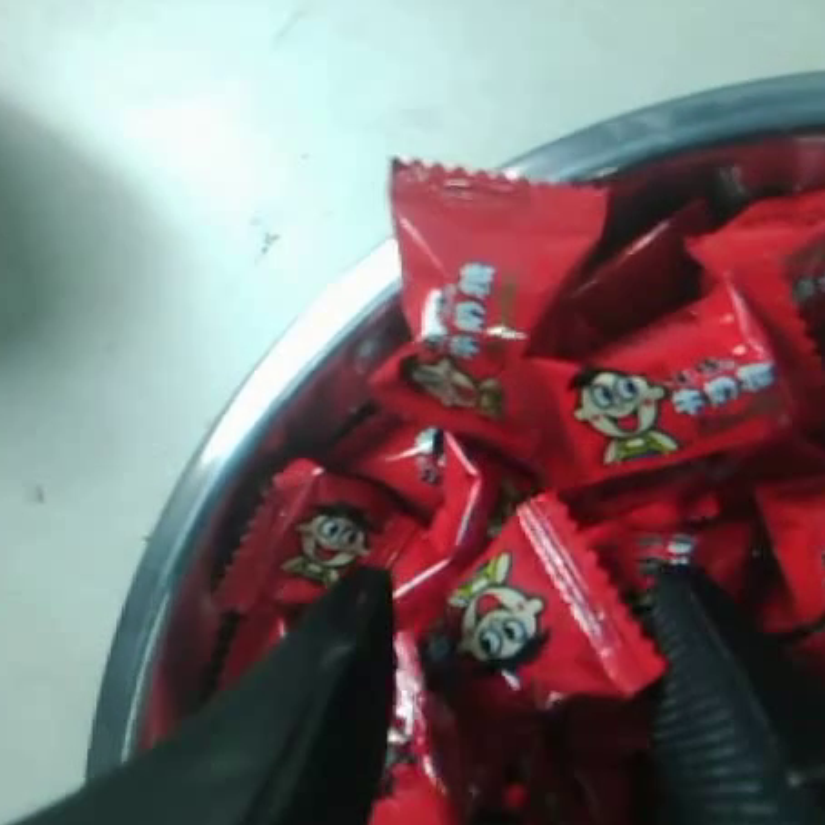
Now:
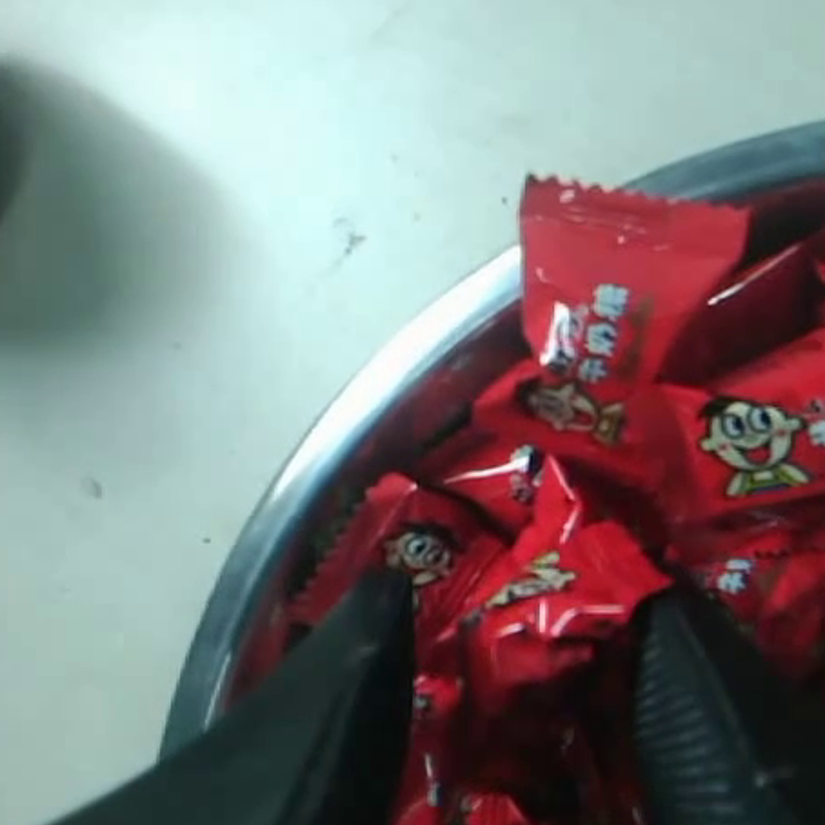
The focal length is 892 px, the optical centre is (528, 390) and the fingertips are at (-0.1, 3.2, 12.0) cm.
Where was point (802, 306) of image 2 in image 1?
[686, 278]
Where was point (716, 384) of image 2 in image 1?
[592, 357]
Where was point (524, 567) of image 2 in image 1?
[441, 546]
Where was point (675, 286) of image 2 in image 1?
[539, 264]
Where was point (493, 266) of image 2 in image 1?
[380, 252]
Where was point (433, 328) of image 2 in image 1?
[328, 315]
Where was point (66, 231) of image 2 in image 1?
[2, 248]
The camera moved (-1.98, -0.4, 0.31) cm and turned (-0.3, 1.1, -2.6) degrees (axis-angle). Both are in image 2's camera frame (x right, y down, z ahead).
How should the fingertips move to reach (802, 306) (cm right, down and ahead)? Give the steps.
Same point in image 1: (686, 278)
Lens distortion: small
Without the rotation = (686, 278) rotated by (0.3, -1.1, 2.6) degrees = (674, 281)
Disparity in x = 674 - 802 = -128 px
Pixels from centre = 674 - 528 = 146 px
Depth = (focal length · move right - pixels from centre · move ahead) / disparity = (892 · (-1.98) - 146 · 0.31) / (-128) = (-1766.16 - 45.26) / (-128) = -1811.42 / (-128) = 14.2 cm
Right of the camera = (x - centre x) · depth / focal length = (802 - 528) · 14.2 / 892 = 4.4 cm
Down from the camera = (y - centre y) · depth / focal length = (306 - 390) · 14.2 / 892 = -1.3 cm
Offset = (right, down, depth) - fingertips = (4.4, -1.3, 14.2) - (-0.1, 3.2, 12.0) = (4.5, -4.5, 2.2) cm
Between the fingers? no
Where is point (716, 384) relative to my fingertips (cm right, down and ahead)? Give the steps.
Same point in image 1: (592, 357)
Lens distortion: small
Without the rotation = (592, 357) rotated by (0.3, -1.1, 2.6) degrees = (576, 355)
Disparity in x = 576 - 716 = -140 px
Pixels from centre = 576 - 528 = 48 px
Depth = (focal length · move right - pixels from centre · move ahead) / disparity = (892 · (-1.98) - 48 · 0.31) / (-140) = (-1766.16 - 14.88) / (-140) = -1781.04 / (-140) = 12.7 cm
Right of the camera = (x - centre x) · depth / focal length = (716 - 528) · 12.7 / 892 = 2.7 cm
Down from the camera = (y - centre y) · depth / focal length = (384 - 390) · 12.7 / 892 = -0.1 cm
Offset = (right, down, depth) - fingertips = (2.7, -0.1, 12.7) - (-0.1, 3.2, 12.0) = (2.8, -3.3, 0.7) cm
Between the fingers? no
